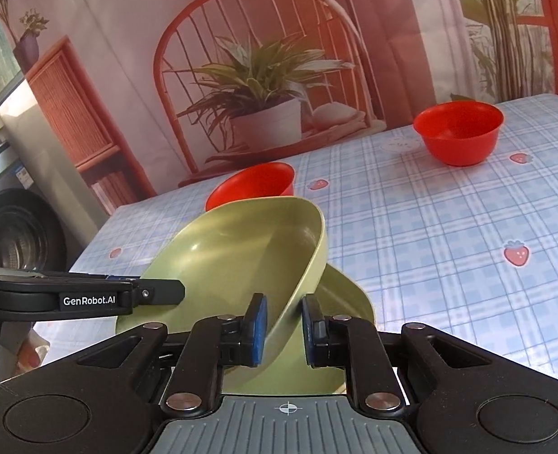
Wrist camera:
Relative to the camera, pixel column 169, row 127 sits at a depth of 68.1 cm.
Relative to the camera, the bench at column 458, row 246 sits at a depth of 28.1 cm.
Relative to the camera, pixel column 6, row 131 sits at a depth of 111.4 cm.
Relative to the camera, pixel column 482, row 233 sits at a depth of 27.9 cm.
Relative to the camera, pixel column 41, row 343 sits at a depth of 17.9 cm.
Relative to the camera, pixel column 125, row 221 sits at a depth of 63.3 cm.
